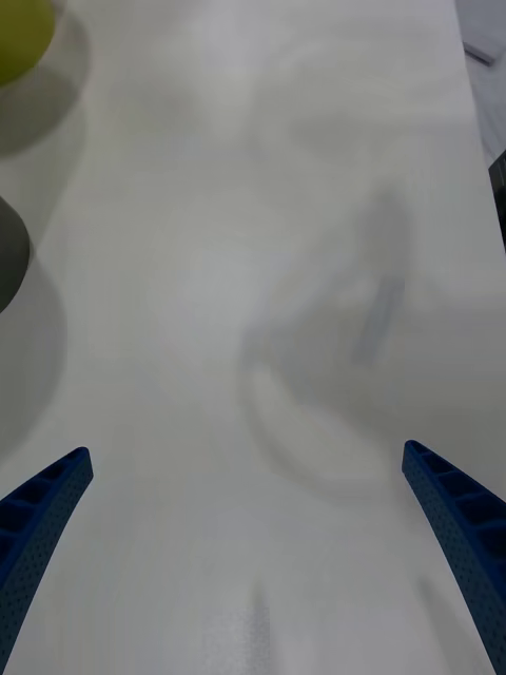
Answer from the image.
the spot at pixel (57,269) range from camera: 15.3 inches
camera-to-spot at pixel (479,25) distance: 46.4 inches
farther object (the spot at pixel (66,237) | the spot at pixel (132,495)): the spot at pixel (66,237)
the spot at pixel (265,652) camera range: 11.5 inches
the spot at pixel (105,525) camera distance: 12.9 inches
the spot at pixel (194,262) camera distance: 14.6 inches
